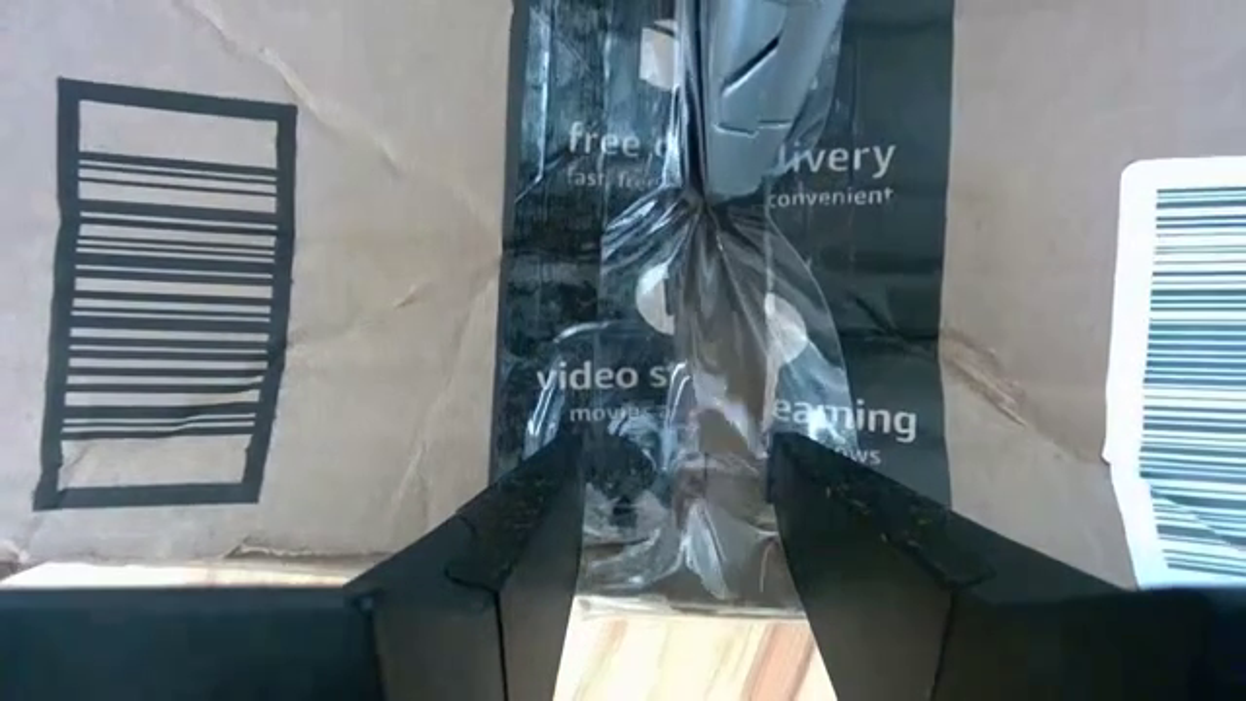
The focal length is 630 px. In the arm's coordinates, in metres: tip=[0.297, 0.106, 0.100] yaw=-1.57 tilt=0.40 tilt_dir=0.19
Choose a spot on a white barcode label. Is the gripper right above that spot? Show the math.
White barcode label: pixel (1174, 448)
Going straight down, the gripper lands at: (685, 466)
Gap right in the picture: about 0.081 m
Gap up in the picture: about 0.003 m
Picture right, in the arm's axes = (cos(yaw), sin(yaw)) = (cos(-1.57), sin(-1.57)) = (0.001, -1.000)
Picture up, in the arm's axes = (-sin(yaw), cos(yaw)) = (1.000, 0.001)
Move = gap right * picture right + gap up * picture up = 0.081 * (0.001, -1.000) + 0.003 * (1.000, 0.001) = (0.003, -0.081) m
Target = tip + move = (0.297, 0.106) + (0.003, -0.081) = (0.300, 0.025) m
Length of the move = sqrt(0.003^2 + (-0.081)^2) = 0.081 m
Lined up (within 0.02 m)? 0.081 >= 0.02, so no
